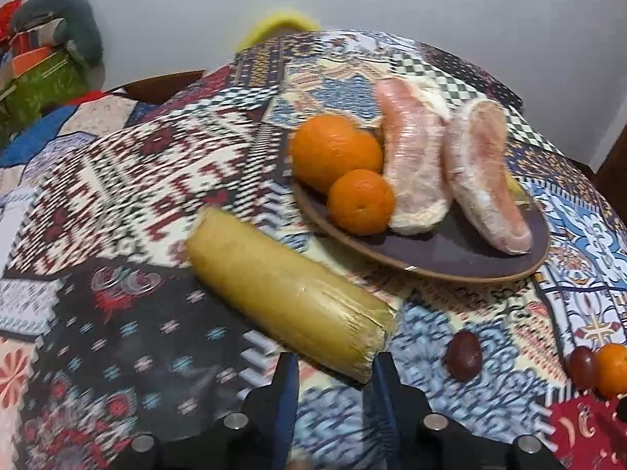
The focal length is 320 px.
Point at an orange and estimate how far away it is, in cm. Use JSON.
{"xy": [361, 198], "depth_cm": 15.7}
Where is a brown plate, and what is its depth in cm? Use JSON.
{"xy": [454, 251], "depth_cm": 18.7}
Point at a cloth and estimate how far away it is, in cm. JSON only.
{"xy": [125, 196], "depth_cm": 17.4}
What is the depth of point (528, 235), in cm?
17.6
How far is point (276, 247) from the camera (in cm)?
14.0
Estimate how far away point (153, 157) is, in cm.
20.3
